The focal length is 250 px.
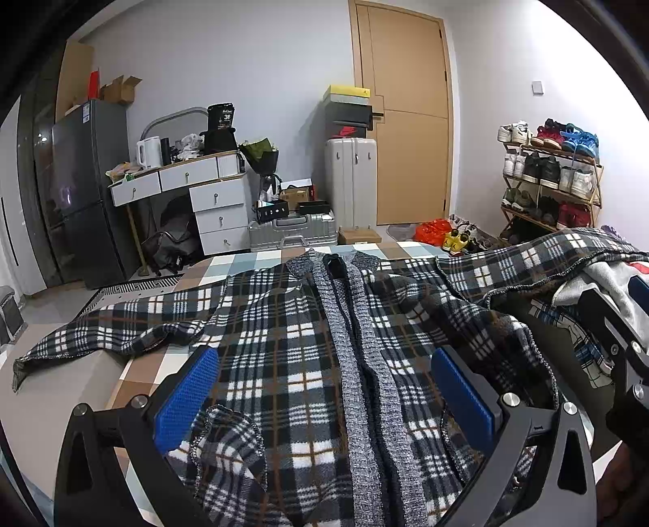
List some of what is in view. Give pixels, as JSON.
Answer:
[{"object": "checkered bed", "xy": [227, 264]}]

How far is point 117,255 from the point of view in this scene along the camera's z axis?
1304 mm

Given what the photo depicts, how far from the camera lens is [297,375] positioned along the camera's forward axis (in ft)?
0.953

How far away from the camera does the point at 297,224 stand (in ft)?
4.155

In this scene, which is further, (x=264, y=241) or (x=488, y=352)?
(x=264, y=241)

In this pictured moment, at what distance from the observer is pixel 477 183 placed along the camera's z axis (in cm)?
177.2

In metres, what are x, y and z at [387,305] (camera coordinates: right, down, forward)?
(0.100, 0.053, 0.401)

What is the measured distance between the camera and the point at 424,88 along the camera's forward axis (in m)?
1.591

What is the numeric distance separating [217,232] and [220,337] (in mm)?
1242

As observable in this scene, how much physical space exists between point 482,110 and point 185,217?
2436mm

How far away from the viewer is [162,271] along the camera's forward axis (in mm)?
1493

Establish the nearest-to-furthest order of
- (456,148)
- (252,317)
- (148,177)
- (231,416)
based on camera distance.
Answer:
(231,416), (252,317), (148,177), (456,148)

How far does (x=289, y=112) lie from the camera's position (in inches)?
61.23

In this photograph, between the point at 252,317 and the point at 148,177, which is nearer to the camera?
the point at 252,317

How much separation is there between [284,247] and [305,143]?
920mm

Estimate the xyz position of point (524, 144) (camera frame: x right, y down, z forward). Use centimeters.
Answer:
(111.1, -72.2, 94.4)

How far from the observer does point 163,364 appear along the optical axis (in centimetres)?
30.0

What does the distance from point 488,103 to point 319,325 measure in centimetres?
216.9
